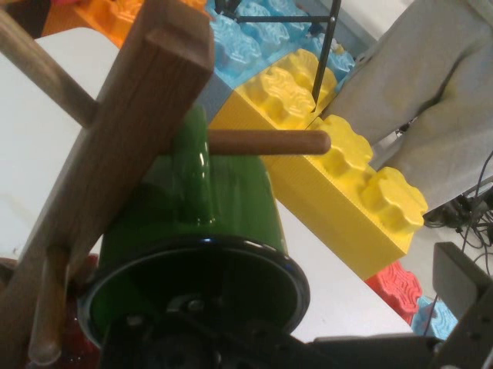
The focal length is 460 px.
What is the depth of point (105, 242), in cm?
18.1
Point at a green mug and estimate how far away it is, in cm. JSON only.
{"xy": [192, 230], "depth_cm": 16.0}
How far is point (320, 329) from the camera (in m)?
0.515
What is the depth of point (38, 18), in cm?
79.7
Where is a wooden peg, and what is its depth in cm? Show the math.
Location: (269, 141)
Edges: (209, 142), (330, 142)
Size in pixels = 330 − 209 = 121 px
Real size ≈ 4.4 cm
Depth = focal length × real size ÷ size in pixels = 460 × 4.4 ÷ 121 = 16.7 cm
